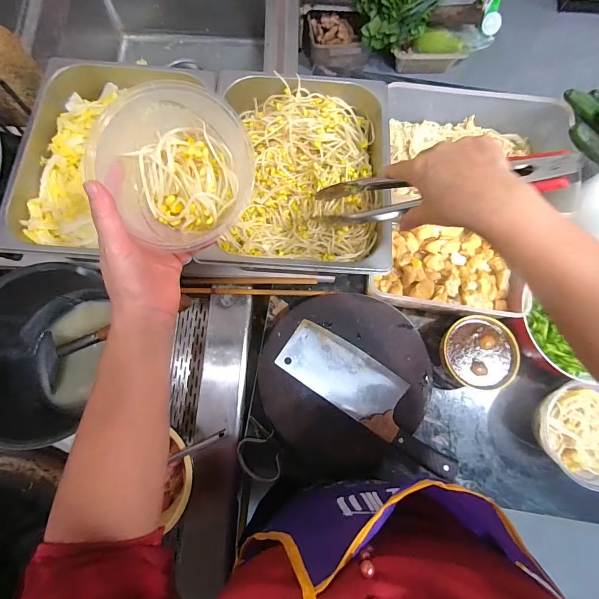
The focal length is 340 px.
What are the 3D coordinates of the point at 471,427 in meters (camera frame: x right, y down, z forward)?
(0.267, 0.199, 0.531)

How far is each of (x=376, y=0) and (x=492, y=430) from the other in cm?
168.7

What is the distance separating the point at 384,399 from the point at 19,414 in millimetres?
523

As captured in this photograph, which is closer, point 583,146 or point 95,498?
point 95,498

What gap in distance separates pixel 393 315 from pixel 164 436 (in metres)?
0.36

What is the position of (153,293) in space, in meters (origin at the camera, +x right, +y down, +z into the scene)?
(-0.130, -0.005, 0.304)

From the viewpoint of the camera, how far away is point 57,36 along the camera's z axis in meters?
0.69

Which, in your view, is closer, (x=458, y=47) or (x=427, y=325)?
(x=427, y=325)

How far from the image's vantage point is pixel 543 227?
245 mm

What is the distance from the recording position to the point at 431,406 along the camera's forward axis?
1.767ft

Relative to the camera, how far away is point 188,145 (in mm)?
337

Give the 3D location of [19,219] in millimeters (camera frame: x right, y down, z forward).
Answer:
(-379, -108, 462)

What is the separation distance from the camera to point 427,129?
62.9 cm

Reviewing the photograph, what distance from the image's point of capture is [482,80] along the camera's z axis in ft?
5.80

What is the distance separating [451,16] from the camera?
1552 millimetres

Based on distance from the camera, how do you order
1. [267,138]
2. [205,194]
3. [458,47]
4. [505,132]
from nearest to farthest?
[205,194]
[267,138]
[505,132]
[458,47]

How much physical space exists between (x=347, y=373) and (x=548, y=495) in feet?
1.13

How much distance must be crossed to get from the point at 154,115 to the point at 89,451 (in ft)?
1.00

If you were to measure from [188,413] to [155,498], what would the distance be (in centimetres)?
24.8

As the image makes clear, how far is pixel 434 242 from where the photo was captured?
0.56 metres

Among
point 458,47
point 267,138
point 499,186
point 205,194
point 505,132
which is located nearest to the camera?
point 499,186

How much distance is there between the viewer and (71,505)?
28.0 cm

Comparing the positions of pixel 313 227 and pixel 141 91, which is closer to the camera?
pixel 141 91
